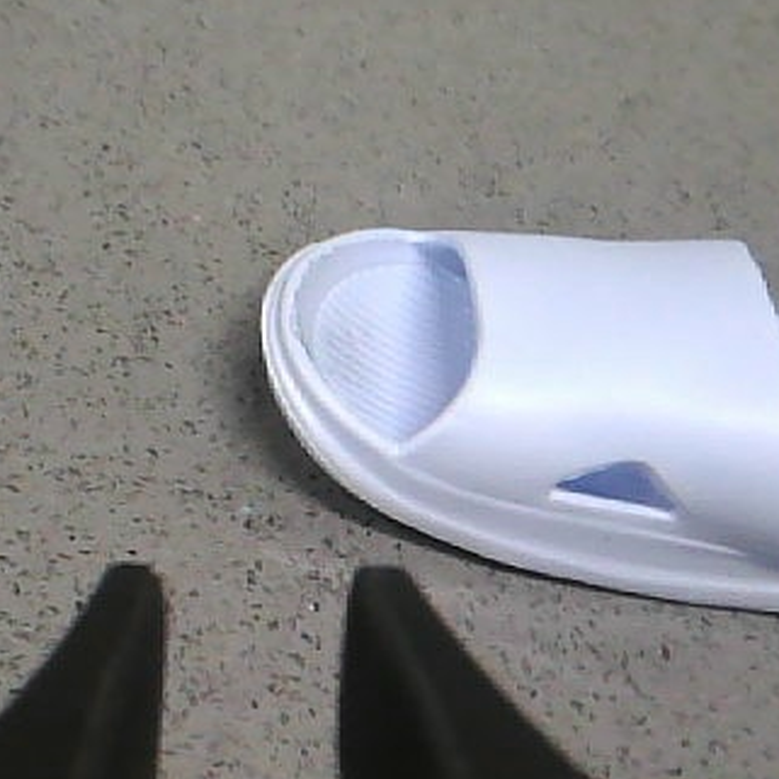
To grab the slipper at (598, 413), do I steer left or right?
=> Right
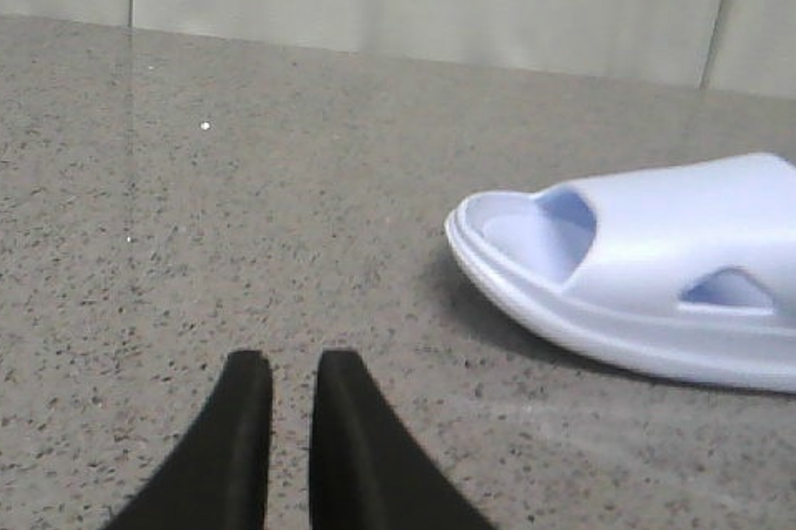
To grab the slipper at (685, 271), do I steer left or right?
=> Right
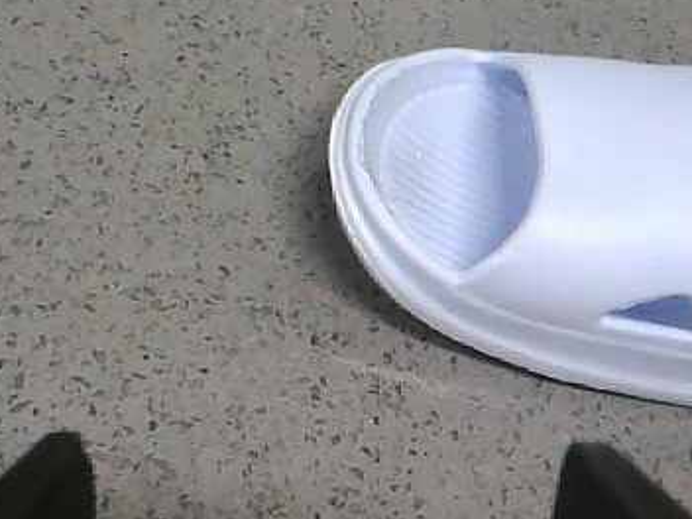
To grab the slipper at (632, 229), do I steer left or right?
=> Right
